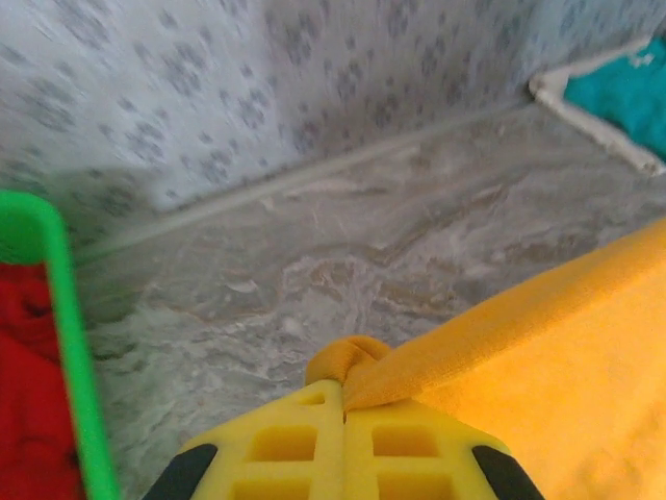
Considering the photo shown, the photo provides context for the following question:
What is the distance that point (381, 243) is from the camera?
1.559 ft

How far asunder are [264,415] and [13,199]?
41.8cm

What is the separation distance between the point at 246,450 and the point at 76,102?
389 mm

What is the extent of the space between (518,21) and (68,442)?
0.650m

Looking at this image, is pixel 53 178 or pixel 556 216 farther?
pixel 556 216

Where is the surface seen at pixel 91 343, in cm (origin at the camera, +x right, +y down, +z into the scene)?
(-24.7, 9.2, 40.4)

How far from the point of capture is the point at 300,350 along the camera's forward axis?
40.8 cm

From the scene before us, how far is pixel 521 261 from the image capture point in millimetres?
467

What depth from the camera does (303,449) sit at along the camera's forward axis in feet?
0.236

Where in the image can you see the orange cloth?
[359,365]

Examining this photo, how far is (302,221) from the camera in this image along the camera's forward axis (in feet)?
1.596

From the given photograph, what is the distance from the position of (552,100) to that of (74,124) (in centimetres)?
60.8

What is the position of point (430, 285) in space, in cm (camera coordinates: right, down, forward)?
(10.1, 3.9, 44.9)

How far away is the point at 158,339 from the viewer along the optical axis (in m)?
0.409

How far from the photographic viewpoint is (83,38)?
0.313 metres

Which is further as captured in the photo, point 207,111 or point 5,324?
point 207,111

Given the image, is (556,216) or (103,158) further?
(556,216)

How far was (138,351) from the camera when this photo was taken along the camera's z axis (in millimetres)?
402
